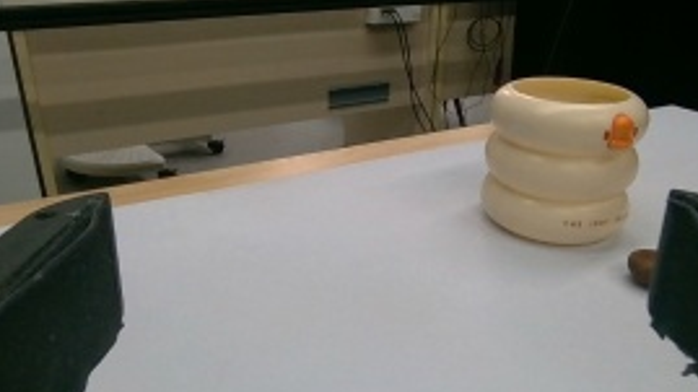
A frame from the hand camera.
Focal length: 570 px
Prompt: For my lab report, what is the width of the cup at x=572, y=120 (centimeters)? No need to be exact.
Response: about 10 centimeters

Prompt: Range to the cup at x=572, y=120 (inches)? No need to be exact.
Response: about 14 inches

